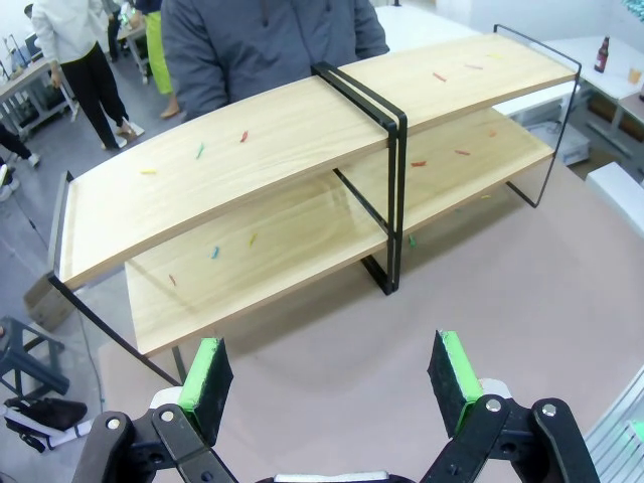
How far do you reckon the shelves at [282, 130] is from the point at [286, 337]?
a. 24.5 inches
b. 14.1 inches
b. 14.1 inches

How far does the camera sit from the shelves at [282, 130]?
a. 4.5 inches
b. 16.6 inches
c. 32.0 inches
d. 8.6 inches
b. 16.6 inches

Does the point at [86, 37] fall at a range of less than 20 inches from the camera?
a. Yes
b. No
b. No

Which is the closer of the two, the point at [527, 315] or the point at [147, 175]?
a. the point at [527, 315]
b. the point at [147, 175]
b. the point at [147, 175]

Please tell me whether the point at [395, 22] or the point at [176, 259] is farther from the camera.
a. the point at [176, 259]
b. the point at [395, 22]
b. the point at [395, 22]

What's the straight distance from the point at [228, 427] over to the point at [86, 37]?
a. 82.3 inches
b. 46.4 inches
a. 82.3 inches

